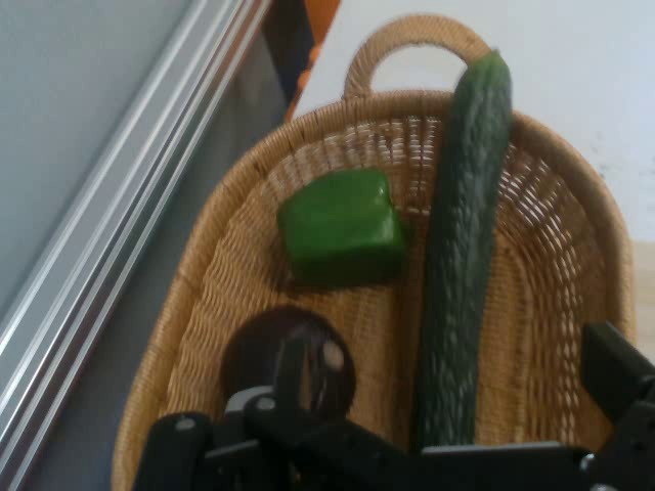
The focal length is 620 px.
Q: Before I do anything, I need to know how wide the pepper is. Tell me briefly.
A: roughly 78 mm
Q: Which lies at a shorter distance from the camera: the cucumber or the basket? Tell me briefly.
A: Should be the cucumber.
Q: What's the z-distance of the onion from the camera? Tell me briefly.
A: 353 mm, roughly.
